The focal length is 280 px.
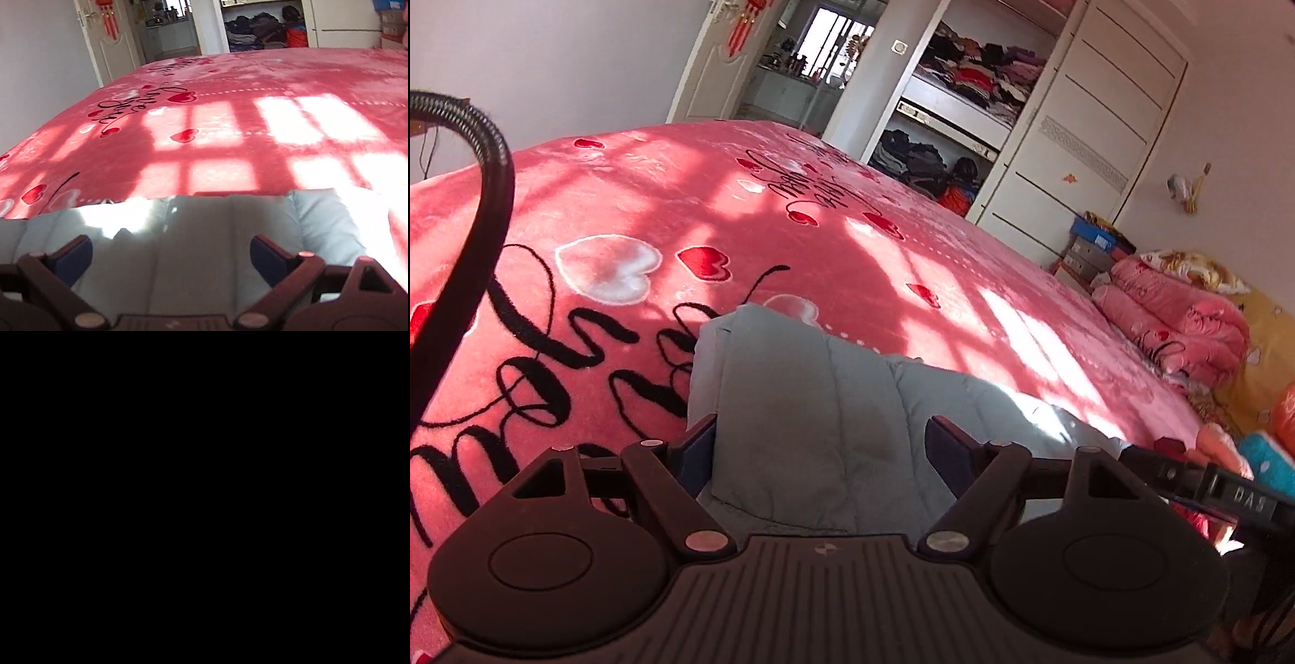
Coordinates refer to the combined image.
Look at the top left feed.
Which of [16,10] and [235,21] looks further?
[235,21]

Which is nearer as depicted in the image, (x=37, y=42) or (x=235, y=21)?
(x=37, y=42)

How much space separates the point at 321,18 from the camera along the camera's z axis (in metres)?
1.844

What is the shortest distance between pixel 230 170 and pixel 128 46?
262.4 centimetres

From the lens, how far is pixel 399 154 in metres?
0.321

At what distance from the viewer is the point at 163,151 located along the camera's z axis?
437 mm

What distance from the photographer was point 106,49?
87.75 inches

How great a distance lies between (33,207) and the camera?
35.9 cm

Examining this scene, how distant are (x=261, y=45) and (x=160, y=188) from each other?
212.0 cm

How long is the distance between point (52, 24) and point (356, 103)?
2.062 meters

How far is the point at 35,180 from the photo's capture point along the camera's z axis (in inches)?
17.02

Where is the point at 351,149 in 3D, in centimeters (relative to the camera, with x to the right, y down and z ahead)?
(21.0, -2.4, 35.5)

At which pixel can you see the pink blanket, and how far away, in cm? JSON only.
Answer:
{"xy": [248, 121], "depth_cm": 48.4}

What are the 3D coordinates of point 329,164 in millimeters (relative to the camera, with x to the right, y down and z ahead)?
(162, -2, 335)

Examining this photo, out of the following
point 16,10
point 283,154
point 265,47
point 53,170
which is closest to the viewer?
point 283,154

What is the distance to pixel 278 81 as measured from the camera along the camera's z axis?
0.672 m

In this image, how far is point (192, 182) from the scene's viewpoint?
1.153 ft

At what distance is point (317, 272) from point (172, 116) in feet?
1.698
